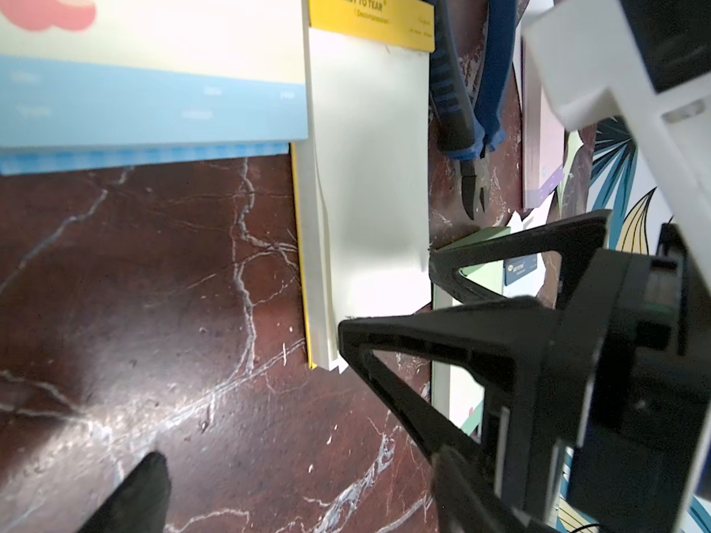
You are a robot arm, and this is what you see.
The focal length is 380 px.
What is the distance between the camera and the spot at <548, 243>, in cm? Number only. 18.2
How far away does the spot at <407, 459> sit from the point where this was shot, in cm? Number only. 26.7
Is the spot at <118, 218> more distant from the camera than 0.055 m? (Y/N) Y
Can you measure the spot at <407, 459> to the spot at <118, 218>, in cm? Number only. 23.5
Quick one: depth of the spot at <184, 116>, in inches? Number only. 3.8
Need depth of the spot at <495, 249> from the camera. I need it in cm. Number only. 19.6
